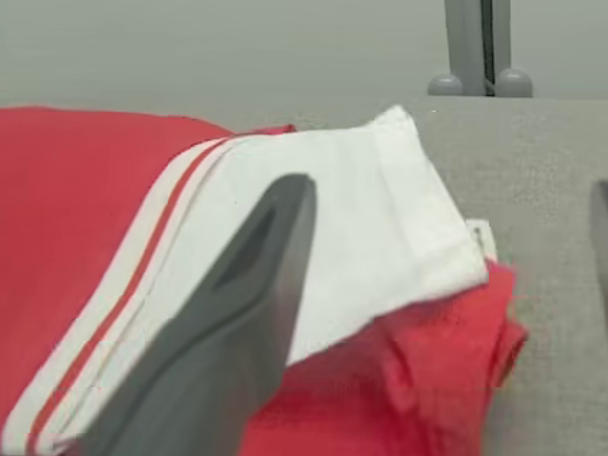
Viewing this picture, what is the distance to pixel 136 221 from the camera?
0.249 meters

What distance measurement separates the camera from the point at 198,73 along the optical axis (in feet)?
2.662

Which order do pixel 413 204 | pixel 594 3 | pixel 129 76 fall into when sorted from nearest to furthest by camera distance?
1. pixel 413 204
2. pixel 594 3
3. pixel 129 76

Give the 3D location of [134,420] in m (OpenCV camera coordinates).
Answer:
(-0.016, 0.018, 0.073)

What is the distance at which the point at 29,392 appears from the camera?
214mm

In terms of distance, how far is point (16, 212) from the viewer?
0.243 meters

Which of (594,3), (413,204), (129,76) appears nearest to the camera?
(413,204)

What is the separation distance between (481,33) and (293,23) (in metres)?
0.196

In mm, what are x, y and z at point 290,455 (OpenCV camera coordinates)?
(-3, 64, 208)

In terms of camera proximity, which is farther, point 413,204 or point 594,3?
point 594,3

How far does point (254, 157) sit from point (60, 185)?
0.062 m

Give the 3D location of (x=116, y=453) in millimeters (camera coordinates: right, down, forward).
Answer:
(-16, 20, 70)

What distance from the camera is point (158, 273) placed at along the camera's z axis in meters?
0.238

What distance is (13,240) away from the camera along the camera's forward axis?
23.9cm

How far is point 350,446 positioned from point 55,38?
76.2 centimetres

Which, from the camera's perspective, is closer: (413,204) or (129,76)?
(413,204)

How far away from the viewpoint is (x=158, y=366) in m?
0.079

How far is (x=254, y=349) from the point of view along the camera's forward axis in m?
0.086

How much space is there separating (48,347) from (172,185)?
6.6 centimetres

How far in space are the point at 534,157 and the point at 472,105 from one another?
7.6 centimetres

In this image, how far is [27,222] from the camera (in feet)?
0.794

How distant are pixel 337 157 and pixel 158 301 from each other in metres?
0.072
